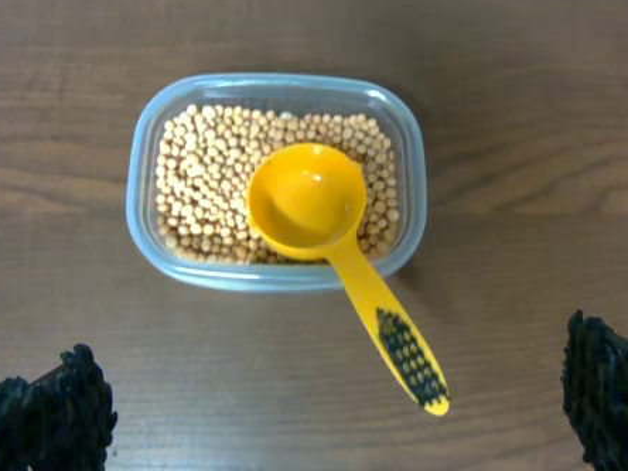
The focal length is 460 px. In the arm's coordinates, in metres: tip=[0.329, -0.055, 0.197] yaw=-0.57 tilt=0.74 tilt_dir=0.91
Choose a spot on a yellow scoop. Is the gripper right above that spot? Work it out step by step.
Yellow scoop: pixel (309, 187)
Where the gripper would land: (292, 368)
Error right in the picture ~ 0.006 m
Error up in the picture ~ 0.102 m
Picture right, in the arm's axes = (cos(yaw), sin(yaw)) = (cos(-0.57), sin(-0.57)) = (0.842, -0.540)
Picture up, in the arm's axes = (-sin(yaw), cos(yaw)) = (0.540, 0.842)
Move = error right * picture right + error up * picture up = 0.006 * (0.842, -0.540) + 0.102 * (0.540, 0.842) = (0.060, 0.083) m
Goal = tip + move = (0.329, -0.055) + (0.060, 0.083) = (0.389, 0.028) m
Length of the move = sqrt(0.060**2 + 0.083**2) = 0.102 m
Lined up (within 0.02 m)? 0.102 >= 0.02, so no
